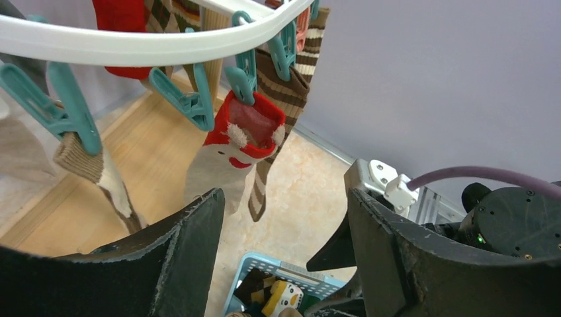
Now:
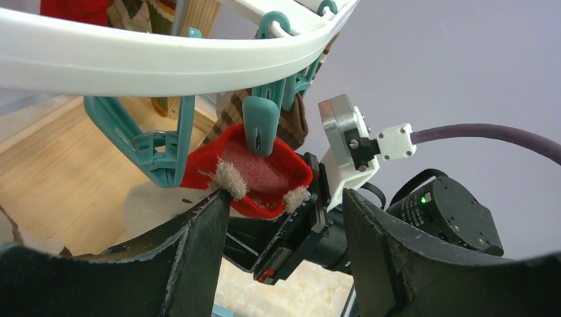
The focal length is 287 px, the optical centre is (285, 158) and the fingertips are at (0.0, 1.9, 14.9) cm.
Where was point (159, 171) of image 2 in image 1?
[196, 118]
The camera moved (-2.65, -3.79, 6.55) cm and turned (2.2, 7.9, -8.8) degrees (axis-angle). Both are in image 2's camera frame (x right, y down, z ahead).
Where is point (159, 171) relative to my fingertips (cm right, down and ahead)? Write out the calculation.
Same point in image 1: (196, 118)
Lens distortion: small
Corrected for the turn = (196, 118) rotated by (-2.2, -7.9, 8.8) degrees = (158, 110)
Parallax in y = 110 − 171 = -61 px
Pixels from centre = 110 − 158 = -48 px
Depth = (focal length × move down − pixels from centre × move ahead) ÷ parallax = (287 × (-3.79) − (-48) × 6.55) ÷ (-61) = (-1087.73 − (-314.4)) ÷ (-61) = -773.33 ÷ (-61) = 12.7 cm
Right of the camera = (x − centre x) × depth ÷ focal length = (159 − 285) × 12.7 ÷ 287 = -5.6 cm
Down from the camera = (y − centre y) × depth ÷ focal length = (171 − 158) × 12.7 ÷ 287 = 0.6 cm
Offset = (right, down, depth) − fingertips = (-5.6, 0.6, 12.7) − (0.0, 1.9, 14.9) = (-5.6, -1.3, -2.2) cm
Between the fingers? no
